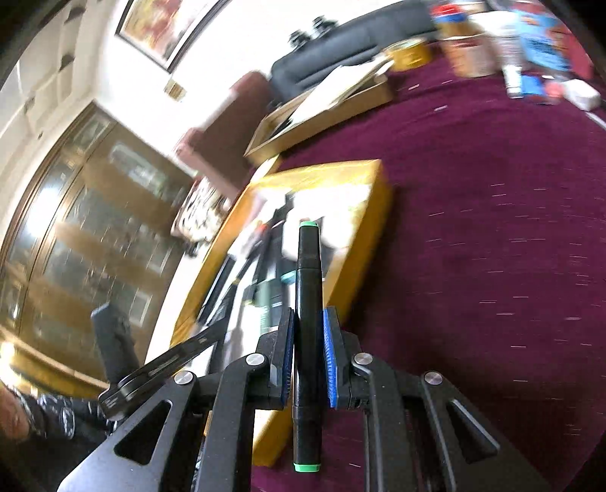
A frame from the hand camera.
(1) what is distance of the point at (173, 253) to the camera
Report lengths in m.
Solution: 2.82 meters
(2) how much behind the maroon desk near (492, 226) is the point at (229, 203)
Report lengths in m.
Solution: 1.41 meters
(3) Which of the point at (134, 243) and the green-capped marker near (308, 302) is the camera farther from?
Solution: The point at (134, 243)
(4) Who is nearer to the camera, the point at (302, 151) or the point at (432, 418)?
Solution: The point at (432, 418)
